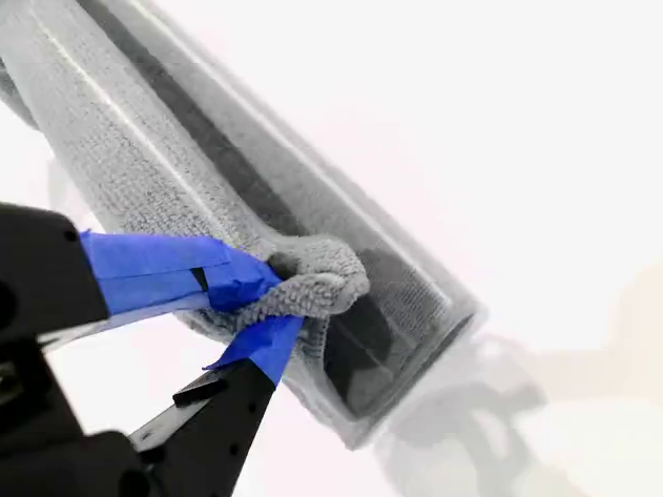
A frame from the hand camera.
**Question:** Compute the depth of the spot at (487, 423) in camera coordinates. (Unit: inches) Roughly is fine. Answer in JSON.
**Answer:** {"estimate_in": 7}

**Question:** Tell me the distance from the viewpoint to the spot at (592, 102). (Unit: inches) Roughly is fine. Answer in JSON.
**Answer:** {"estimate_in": 6}

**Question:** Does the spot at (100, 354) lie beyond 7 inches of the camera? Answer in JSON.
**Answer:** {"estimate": true}

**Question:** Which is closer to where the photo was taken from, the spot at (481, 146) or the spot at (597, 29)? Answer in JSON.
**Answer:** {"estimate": "spot at (597, 29)"}

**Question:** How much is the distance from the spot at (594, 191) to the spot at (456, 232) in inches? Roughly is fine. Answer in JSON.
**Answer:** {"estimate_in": 2}

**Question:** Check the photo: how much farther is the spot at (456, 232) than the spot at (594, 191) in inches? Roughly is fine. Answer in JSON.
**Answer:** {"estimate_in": 1}

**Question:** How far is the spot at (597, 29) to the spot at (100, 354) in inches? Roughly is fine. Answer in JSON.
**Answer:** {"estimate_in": 13}

